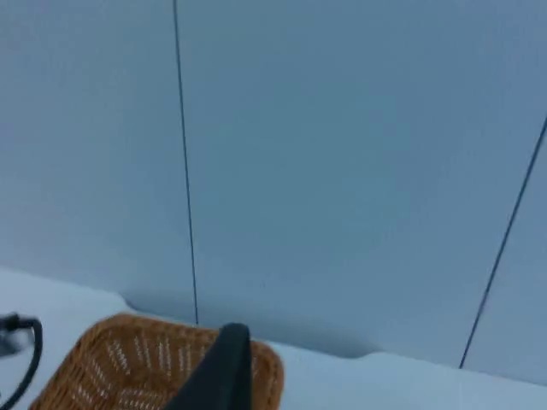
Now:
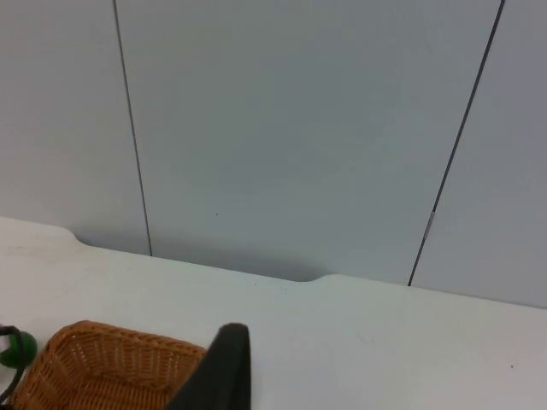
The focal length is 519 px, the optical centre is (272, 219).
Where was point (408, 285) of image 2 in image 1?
[460, 368]
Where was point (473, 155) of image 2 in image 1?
[529, 236]
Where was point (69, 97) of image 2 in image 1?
[131, 169]
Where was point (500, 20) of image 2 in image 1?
out of view
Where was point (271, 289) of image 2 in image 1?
[316, 363]
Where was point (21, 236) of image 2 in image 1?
[74, 297]
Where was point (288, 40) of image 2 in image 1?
[342, 121]
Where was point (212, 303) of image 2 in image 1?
hidden
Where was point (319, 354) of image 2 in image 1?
out of view
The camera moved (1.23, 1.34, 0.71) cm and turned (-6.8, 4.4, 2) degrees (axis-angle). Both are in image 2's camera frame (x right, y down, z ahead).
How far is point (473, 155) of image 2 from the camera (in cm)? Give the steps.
Match in image 1: (529, 236)
Lens distortion: small
With the camera's turn undone = (529, 236) rotated by (6.8, -4.4, -2) degrees = (481, 167)
Parallax in y = 167 - 155 = 12 px
Pixels from centre = 167 - 219 = -52 px
Depth = (focal length * move down - pixels from centre * move ahead) / parallax = (519 * 1.34 - (-52) * 0.71) / 12 = (695.46 - (-36.92)) / 12 = 732.38 / 12 = 61.0 cm
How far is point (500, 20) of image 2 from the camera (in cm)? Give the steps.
Match in image 1: out of view, so can't triangulate
Estimated depth ≈ 51.0 cm
